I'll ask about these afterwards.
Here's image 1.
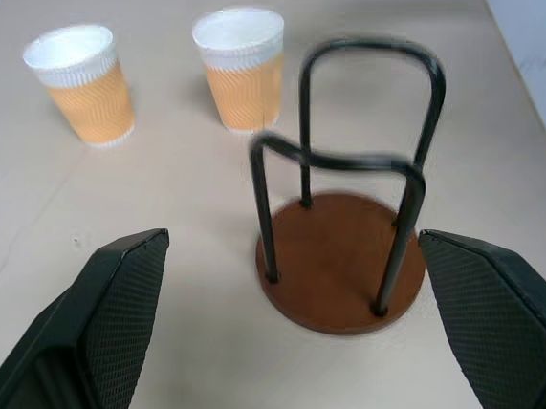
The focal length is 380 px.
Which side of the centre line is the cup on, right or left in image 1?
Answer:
Left.
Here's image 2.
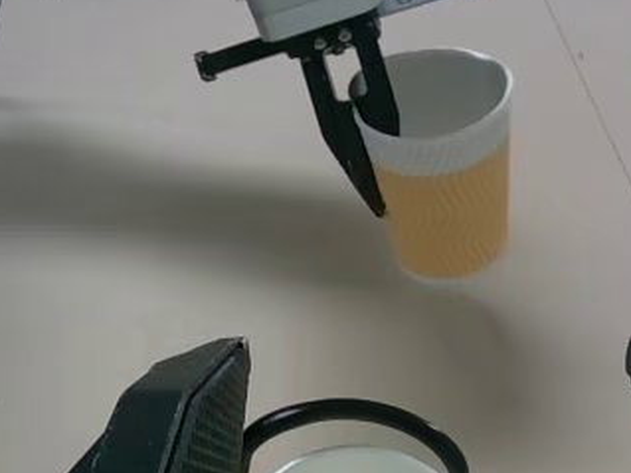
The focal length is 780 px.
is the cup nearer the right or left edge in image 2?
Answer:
Right.
